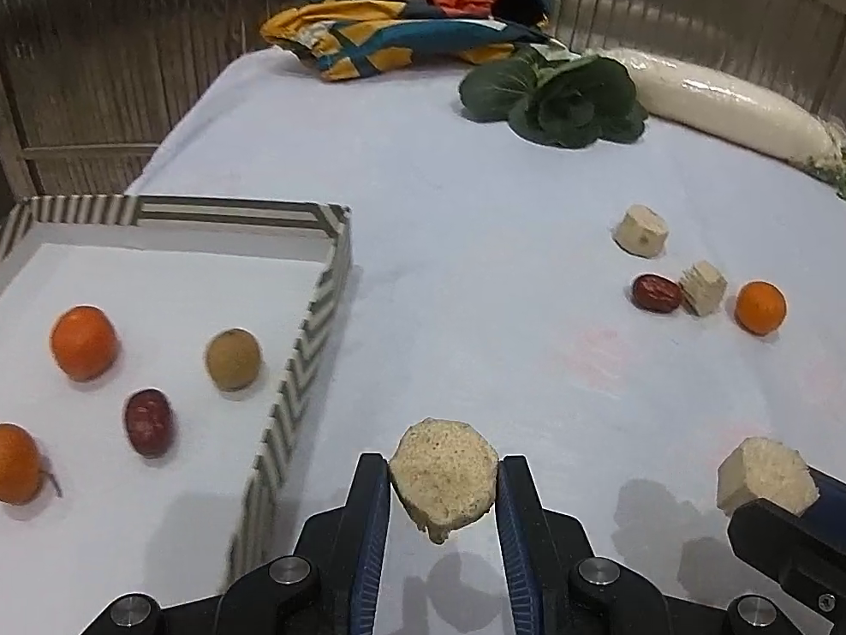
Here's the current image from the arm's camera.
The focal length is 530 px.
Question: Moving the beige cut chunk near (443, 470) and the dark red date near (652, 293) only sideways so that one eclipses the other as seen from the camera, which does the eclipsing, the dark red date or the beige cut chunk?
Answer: the beige cut chunk

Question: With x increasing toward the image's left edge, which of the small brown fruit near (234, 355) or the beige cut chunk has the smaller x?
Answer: the beige cut chunk

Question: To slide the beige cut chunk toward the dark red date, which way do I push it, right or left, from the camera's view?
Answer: right

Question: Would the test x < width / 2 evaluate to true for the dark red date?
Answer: no

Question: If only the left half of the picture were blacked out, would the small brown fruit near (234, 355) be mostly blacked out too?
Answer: yes

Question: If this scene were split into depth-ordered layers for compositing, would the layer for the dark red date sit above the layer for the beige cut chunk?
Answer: no

